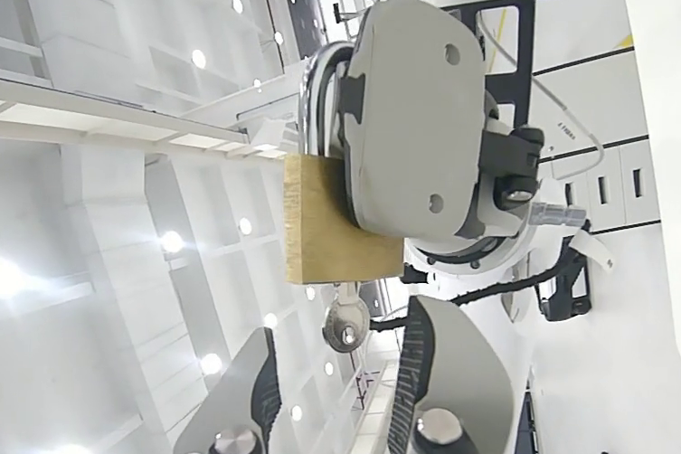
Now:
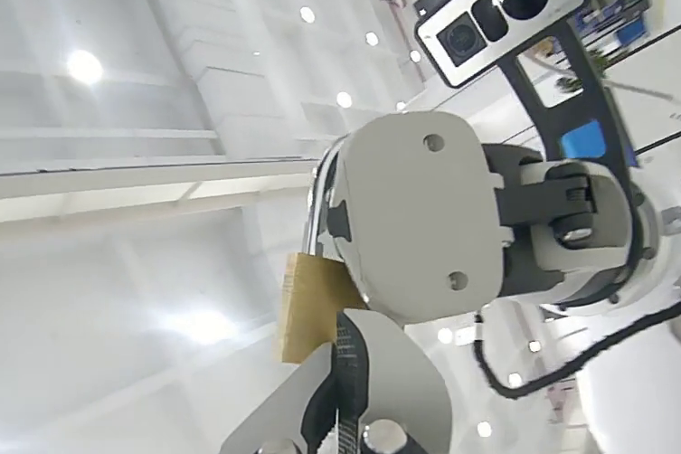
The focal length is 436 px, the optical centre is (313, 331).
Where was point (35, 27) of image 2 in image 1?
out of view
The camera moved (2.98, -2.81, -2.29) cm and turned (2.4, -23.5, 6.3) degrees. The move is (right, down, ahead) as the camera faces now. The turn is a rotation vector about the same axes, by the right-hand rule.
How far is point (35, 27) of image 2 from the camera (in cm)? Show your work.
In image 1: out of view, so can't triangulate
Depth by eye ≈ 294.0 cm
